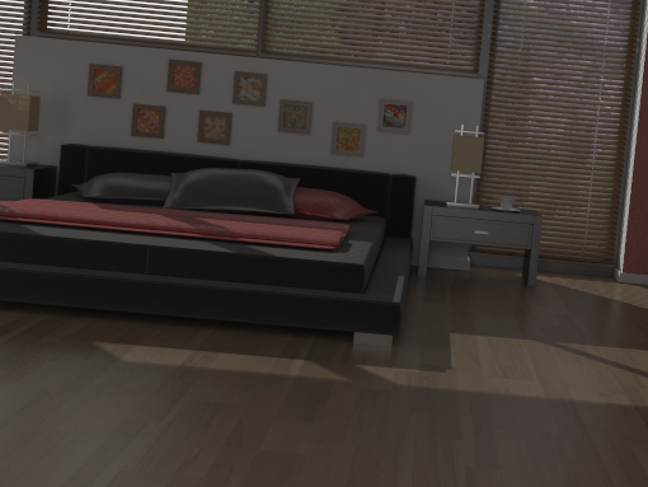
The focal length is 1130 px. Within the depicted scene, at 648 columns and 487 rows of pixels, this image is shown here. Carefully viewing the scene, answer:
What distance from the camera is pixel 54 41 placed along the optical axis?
7127 mm

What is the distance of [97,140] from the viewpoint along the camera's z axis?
23.5 feet

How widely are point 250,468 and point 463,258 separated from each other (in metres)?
4.15

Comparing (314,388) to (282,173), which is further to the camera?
(282,173)

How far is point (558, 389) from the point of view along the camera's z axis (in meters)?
4.14

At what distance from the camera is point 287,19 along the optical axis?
23.8 feet

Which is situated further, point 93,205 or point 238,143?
point 238,143

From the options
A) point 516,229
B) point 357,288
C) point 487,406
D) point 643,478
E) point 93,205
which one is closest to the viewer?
point 643,478

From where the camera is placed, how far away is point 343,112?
276 inches

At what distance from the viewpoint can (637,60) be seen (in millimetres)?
7084

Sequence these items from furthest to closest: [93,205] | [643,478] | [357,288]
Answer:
1. [93,205]
2. [357,288]
3. [643,478]

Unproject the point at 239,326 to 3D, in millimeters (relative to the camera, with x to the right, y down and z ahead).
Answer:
(-352, 348, 4870)

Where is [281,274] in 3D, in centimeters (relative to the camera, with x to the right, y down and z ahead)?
(-18, 13, 482)

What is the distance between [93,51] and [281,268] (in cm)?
291

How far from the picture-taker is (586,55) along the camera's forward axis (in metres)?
7.07

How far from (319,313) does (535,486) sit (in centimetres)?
176

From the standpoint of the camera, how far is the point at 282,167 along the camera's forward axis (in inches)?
271

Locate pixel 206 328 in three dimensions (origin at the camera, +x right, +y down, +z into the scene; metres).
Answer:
(-0.48, 0.35, 4.77)

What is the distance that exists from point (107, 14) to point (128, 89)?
1.92ft

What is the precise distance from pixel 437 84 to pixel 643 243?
1.66 m

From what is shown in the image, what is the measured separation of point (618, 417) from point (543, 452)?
22.2 inches

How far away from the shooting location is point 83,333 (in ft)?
14.8
